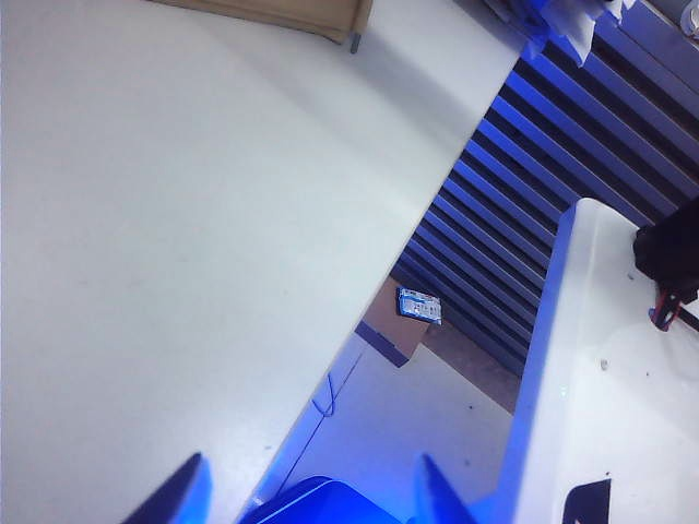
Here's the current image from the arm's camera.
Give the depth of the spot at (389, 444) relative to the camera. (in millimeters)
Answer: 1051
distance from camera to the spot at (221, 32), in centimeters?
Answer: 32.9
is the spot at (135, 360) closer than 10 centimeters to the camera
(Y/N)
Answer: N
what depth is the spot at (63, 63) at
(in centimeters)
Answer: 25.8
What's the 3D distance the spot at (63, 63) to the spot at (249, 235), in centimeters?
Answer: 13.2
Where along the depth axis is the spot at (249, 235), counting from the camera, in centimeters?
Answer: 25.3
